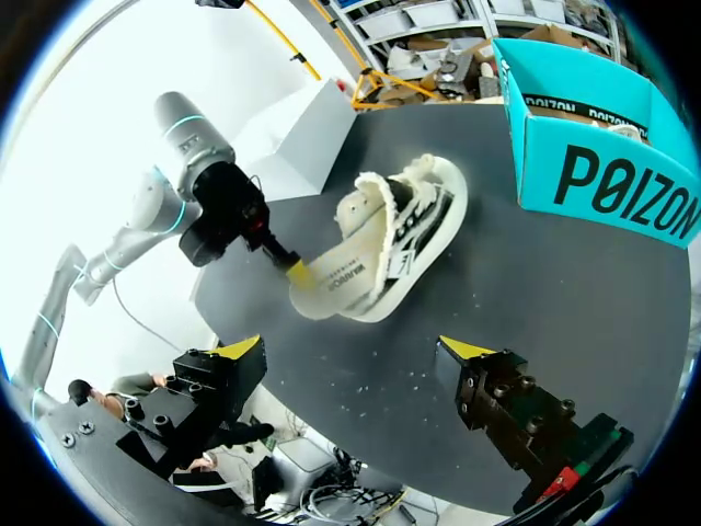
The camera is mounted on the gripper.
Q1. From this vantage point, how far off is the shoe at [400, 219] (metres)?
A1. Depth: 0.238 m.

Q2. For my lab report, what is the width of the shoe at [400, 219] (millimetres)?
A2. About 132 mm across.

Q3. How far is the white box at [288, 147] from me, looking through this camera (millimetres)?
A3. Depth: 390 mm.

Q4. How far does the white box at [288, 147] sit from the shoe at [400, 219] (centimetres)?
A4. That's roughly 28.6 cm.

